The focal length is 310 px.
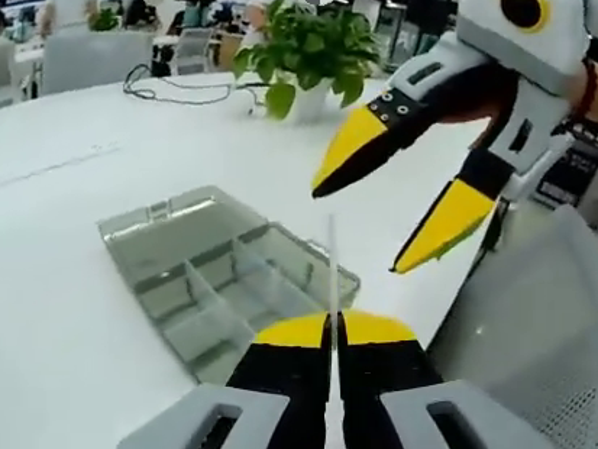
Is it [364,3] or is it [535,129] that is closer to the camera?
[535,129]

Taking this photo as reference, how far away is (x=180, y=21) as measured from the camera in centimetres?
319.4

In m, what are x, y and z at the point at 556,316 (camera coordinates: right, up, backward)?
(0.199, -0.085, -0.171)

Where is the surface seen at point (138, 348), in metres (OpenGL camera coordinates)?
(-0.137, -0.109, -0.219)

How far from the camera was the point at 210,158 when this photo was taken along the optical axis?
513 mm

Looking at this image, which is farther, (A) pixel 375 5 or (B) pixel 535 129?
(A) pixel 375 5

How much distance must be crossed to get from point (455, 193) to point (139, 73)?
1.092 m

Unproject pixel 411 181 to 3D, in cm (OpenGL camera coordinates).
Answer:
(21.4, 7.8, -54.8)

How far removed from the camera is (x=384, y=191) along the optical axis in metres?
0.499

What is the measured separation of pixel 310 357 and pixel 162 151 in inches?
20.57

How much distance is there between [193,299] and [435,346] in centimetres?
23.5

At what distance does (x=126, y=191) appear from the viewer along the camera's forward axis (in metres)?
0.391

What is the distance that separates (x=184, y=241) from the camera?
0.298 metres

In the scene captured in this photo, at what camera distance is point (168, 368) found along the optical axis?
0.696 ft

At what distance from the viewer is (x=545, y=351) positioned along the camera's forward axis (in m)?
0.160

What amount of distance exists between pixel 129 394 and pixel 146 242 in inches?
6.06

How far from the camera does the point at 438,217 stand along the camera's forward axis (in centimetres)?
11.5

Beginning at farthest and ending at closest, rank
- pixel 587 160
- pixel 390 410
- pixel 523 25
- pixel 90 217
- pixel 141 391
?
pixel 587 160 > pixel 90 217 > pixel 141 391 > pixel 523 25 > pixel 390 410

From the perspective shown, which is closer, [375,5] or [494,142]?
[494,142]

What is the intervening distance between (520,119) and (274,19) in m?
0.701

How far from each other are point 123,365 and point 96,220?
208 mm

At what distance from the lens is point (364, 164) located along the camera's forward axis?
0.145 metres

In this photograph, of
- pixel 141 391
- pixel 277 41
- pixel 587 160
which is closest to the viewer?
pixel 141 391
